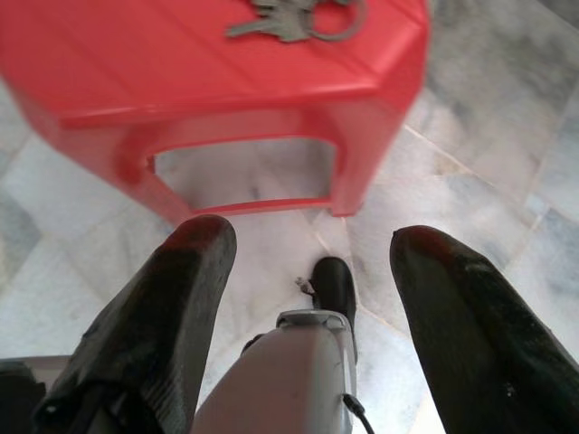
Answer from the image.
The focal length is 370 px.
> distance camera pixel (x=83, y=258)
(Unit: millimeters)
Around 649 mm.
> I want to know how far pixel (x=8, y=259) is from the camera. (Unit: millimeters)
652 mm from the camera.
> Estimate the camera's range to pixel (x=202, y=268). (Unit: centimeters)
Close to 7.2 cm.
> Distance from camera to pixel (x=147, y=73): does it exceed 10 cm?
yep
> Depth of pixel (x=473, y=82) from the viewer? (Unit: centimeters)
The depth is 66.1 cm.
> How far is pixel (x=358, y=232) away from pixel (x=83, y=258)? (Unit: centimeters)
Roughly 49.3 cm.
